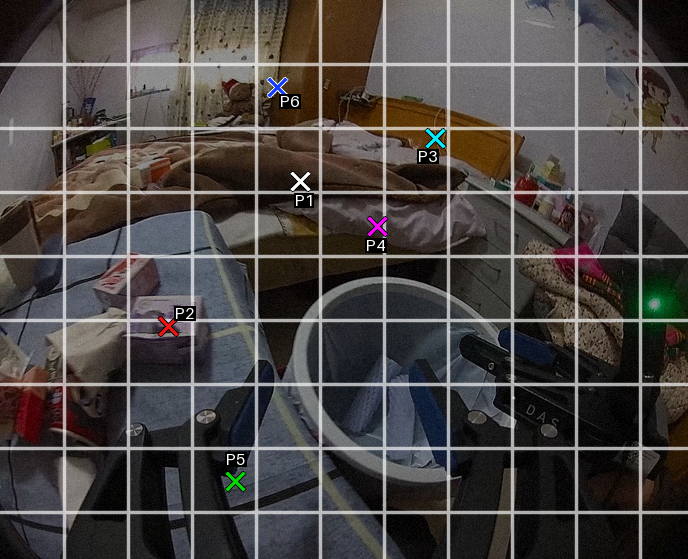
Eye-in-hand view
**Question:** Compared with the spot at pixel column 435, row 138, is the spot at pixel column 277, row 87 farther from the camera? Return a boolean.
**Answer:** true

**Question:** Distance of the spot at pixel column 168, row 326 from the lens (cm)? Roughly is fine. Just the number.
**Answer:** 18

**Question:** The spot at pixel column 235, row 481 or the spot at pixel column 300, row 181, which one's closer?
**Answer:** spot at pixel column 235, row 481

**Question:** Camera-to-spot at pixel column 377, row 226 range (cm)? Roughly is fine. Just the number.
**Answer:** 70

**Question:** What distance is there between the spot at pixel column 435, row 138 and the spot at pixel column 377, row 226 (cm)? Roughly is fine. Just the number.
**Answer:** 91

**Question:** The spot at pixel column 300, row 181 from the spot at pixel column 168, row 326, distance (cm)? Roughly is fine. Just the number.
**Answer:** 55

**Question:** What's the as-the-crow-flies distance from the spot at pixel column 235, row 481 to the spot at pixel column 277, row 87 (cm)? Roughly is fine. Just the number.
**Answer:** 273

